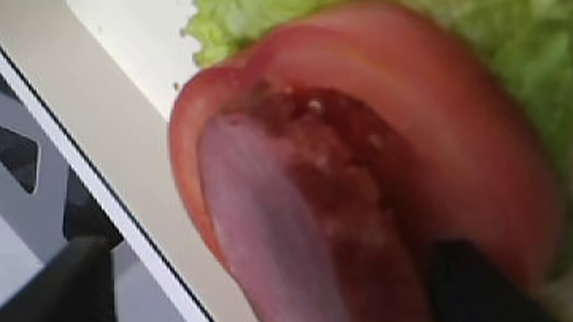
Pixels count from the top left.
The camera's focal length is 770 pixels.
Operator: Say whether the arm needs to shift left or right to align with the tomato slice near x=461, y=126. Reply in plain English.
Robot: Looks like right.
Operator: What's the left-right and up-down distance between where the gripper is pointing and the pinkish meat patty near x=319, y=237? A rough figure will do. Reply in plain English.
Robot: Move 7 mm right and 14 mm up.
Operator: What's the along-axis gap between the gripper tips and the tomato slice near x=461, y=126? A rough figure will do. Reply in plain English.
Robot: Roughly 6 mm ahead of the tips.
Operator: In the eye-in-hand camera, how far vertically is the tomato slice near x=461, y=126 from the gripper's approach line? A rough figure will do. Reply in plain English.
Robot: Shift 27 mm up to line up.
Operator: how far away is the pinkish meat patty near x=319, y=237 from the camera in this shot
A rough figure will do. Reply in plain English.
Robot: 110 mm or so.
